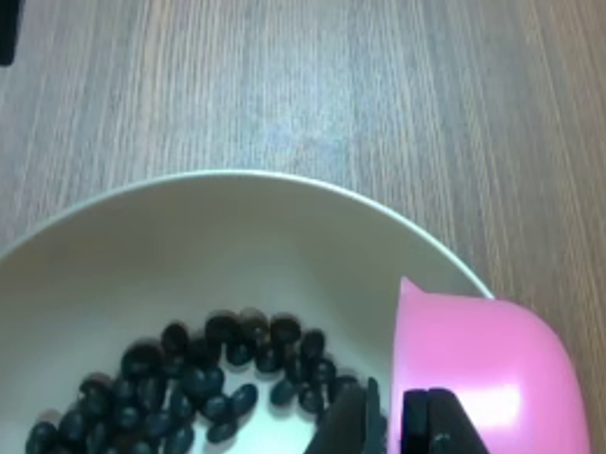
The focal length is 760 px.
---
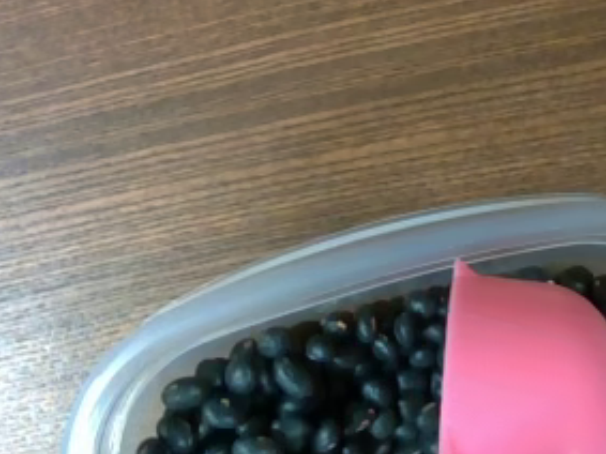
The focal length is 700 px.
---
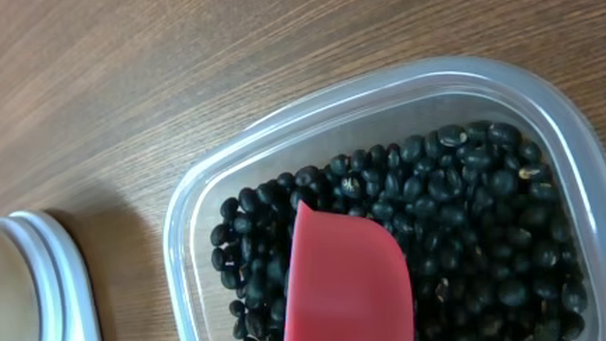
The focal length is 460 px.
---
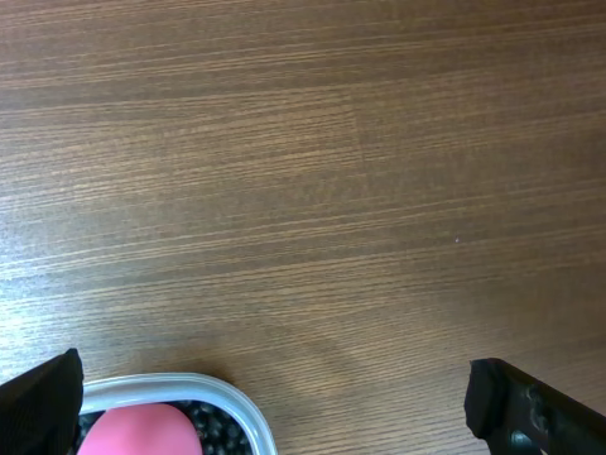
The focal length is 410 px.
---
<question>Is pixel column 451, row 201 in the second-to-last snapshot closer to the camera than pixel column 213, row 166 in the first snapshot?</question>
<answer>yep</answer>
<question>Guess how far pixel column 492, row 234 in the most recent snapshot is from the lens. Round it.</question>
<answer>approx. 29 cm</answer>
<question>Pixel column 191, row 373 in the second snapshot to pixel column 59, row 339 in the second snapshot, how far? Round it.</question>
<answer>approx. 8 cm</answer>
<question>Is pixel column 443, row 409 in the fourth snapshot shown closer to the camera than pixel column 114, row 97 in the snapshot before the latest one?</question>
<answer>yep</answer>
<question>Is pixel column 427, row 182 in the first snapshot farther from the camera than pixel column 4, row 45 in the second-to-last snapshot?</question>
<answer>nope</answer>
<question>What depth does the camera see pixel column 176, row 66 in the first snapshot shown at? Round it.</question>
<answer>approx. 34 cm</answer>
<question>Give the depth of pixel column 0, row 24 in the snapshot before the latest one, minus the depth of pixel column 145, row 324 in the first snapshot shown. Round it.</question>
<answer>17 cm</answer>
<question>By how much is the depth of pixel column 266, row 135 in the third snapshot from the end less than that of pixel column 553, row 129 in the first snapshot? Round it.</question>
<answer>13 cm</answer>
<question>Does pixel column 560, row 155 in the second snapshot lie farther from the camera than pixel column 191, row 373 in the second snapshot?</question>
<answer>yep</answer>
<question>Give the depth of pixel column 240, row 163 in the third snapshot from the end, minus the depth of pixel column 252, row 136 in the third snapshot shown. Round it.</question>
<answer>7 cm</answer>
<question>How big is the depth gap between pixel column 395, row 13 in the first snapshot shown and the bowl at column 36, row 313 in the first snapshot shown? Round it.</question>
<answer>approx. 16 cm</answer>
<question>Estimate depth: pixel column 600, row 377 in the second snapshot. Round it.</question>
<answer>approx. 13 cm</answer>
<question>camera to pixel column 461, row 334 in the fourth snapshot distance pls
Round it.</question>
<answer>approx. 28 cm</answer>
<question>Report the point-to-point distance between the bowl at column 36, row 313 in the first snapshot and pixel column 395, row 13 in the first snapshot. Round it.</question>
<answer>approx. 24 cm</answer>
